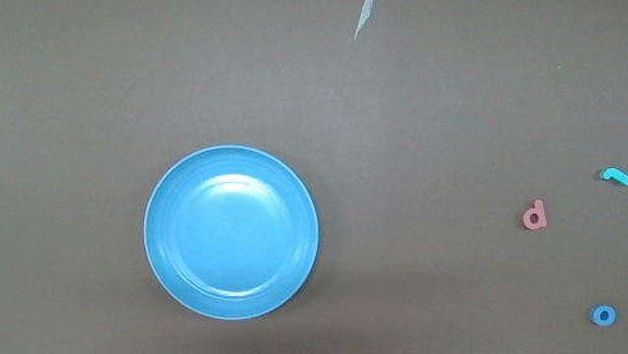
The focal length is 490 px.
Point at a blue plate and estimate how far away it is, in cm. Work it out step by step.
Position in the image: (230, 234)
Edge pixels: (143, 232), (319, 232)
Apparent size = 319 - 143 = 176 px
Actual size ≈ 19.9 cm
Distance = focal length × actual size / apparent size = 490 × 19.9 / 176 = 55.4 cm
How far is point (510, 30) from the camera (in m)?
0.536
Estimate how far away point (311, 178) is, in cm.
56.2
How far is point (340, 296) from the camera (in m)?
0.577
